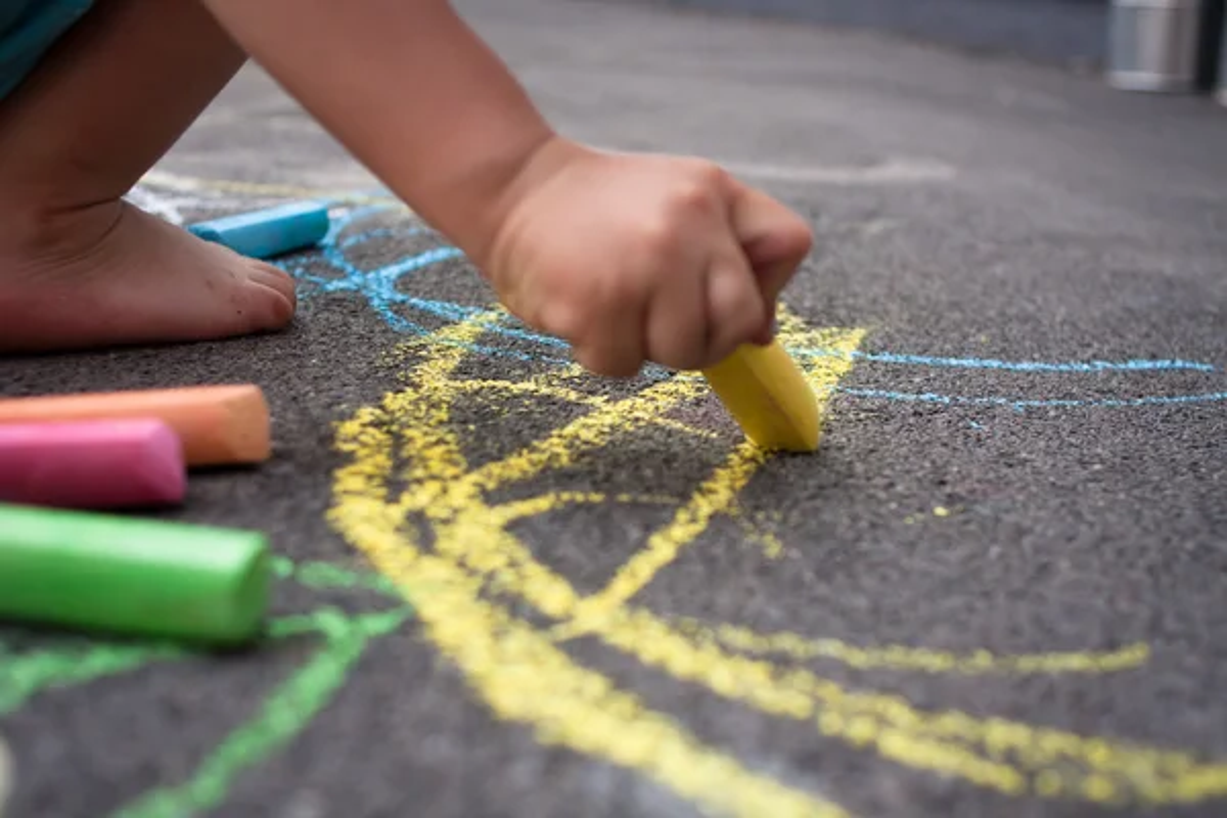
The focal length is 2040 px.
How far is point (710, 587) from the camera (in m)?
0.536
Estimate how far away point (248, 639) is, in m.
0.501
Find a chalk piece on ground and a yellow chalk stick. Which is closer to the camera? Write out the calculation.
Chalk piece on ground: pixel (268, 230), depth: about 82.0 cm
Yellow chalk stick: pixel (767, 397), depth: about 60.3 cm
Comparison: 60.3 < 82.0
Closer to the camera: yellow chalk stick
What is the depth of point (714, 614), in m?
0.524
